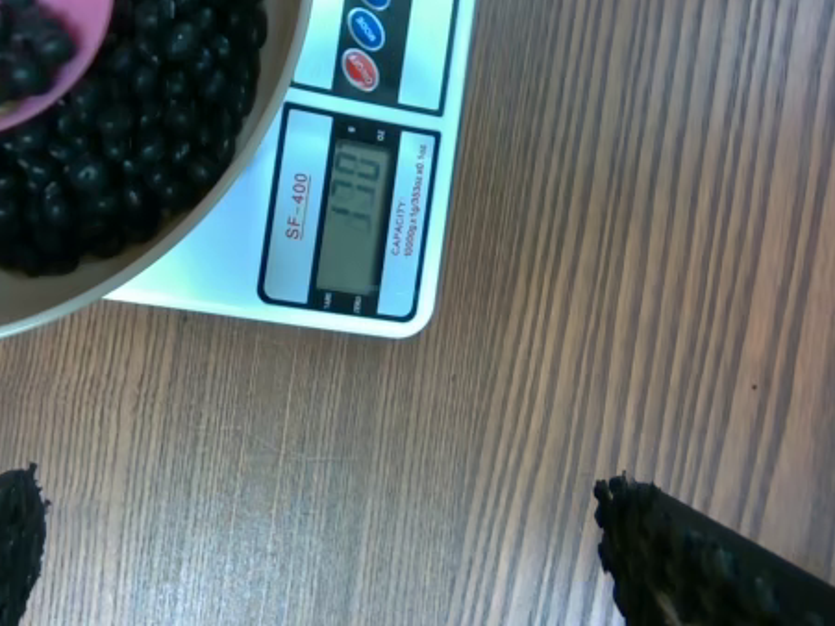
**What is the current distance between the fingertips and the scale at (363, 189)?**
13.0 cm.

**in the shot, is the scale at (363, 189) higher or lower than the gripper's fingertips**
Higher.

